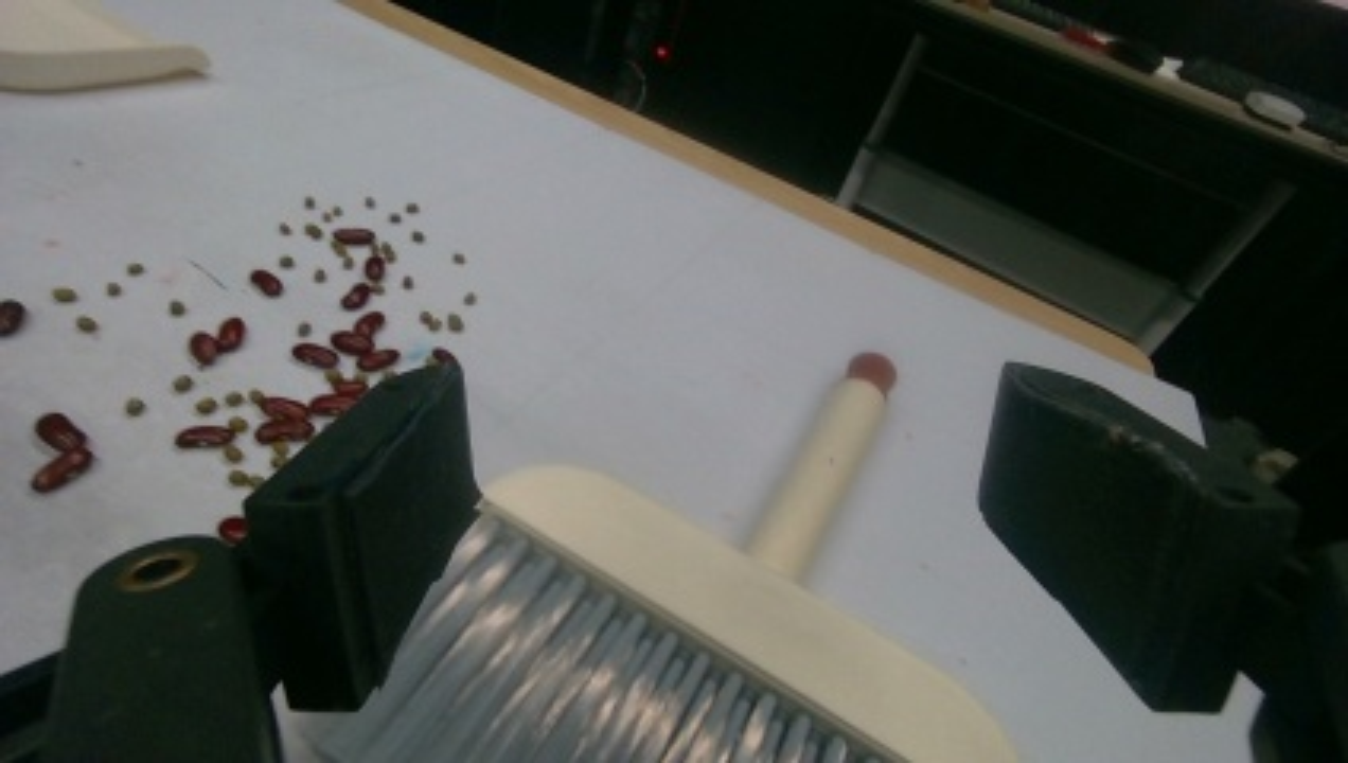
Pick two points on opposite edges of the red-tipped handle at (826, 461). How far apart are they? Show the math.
Actual size ≈ 2.3 cm
Endpoints: (799, 447), (852, 475)
Size in pixels = √((852 - 799)² + (475 - 447)²) = 60 px
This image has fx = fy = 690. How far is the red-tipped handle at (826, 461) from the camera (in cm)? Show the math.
Distance from the camera = focal length · actual size / size in pixels = 690 · 2.3 / 60 = 26.4 cm
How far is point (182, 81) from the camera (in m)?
0.370
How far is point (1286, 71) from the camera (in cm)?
136.8
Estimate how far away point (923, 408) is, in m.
0.322
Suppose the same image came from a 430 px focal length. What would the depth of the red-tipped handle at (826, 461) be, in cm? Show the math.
Distance from the camera = focal length · actual size / size in pixels = 430 · 2.3 / 60 = 16.5 cm
